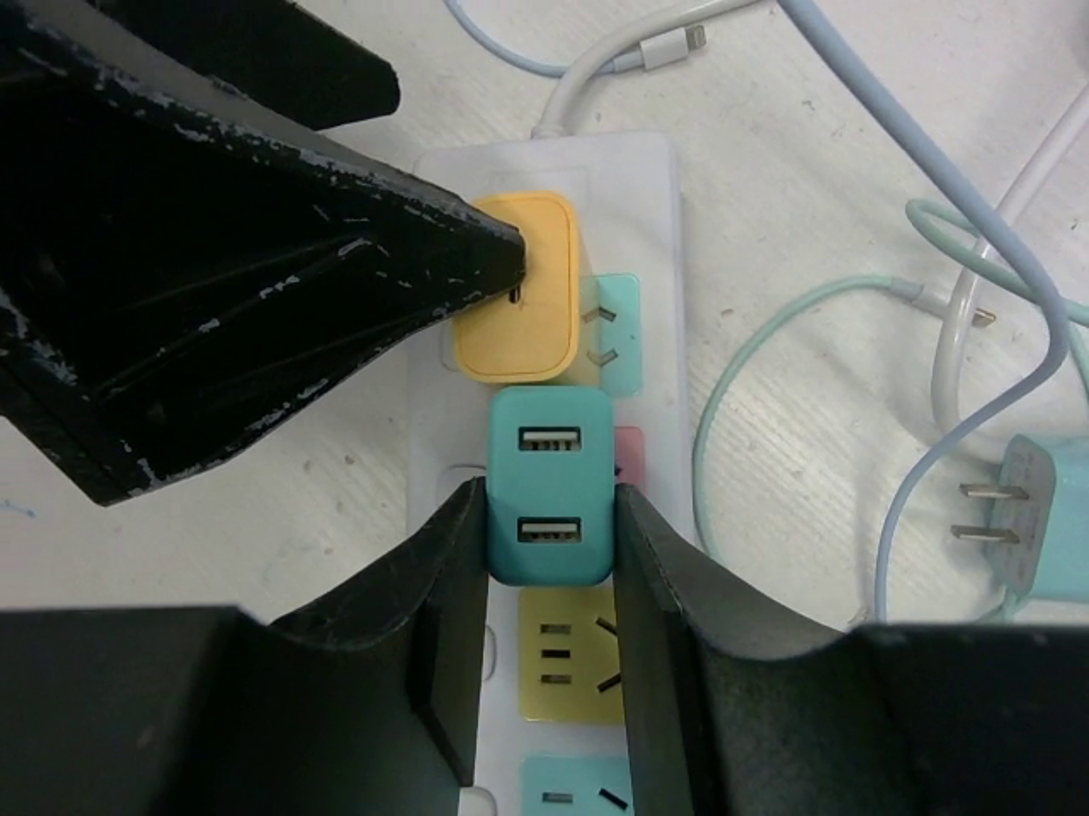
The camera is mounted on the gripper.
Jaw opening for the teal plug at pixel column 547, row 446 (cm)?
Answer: ~2.4 centimeters
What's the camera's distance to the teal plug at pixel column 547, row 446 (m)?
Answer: ~0.133 meters
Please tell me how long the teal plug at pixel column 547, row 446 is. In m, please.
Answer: ~0.038 meters
